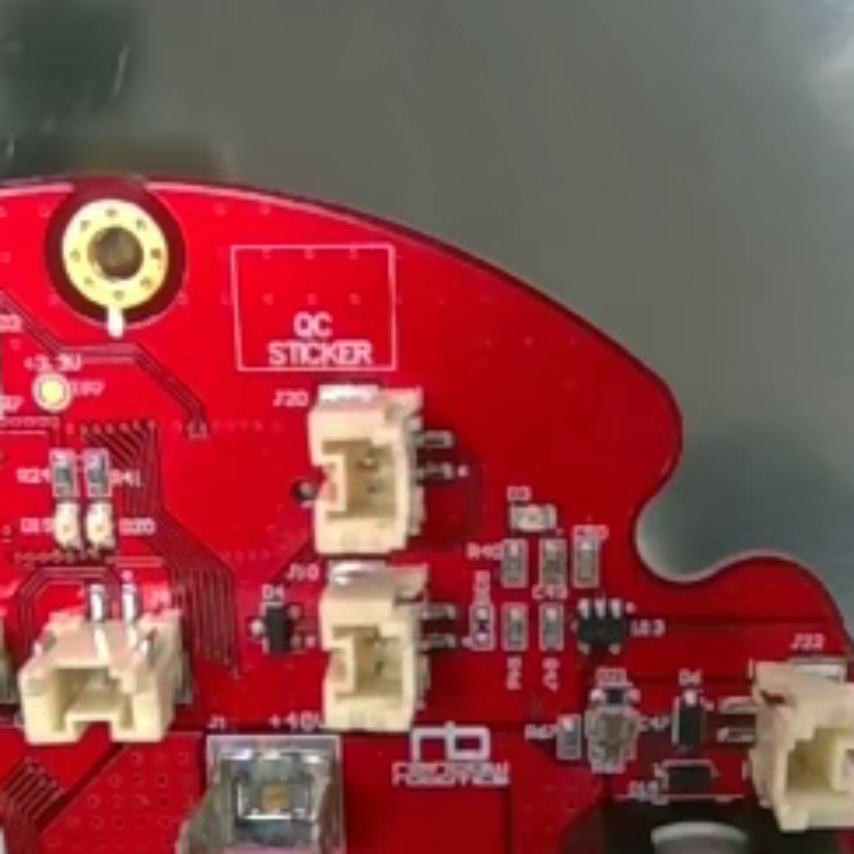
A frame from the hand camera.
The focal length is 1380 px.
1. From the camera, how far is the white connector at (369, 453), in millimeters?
91 mm
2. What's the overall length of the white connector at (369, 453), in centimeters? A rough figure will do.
1 cm
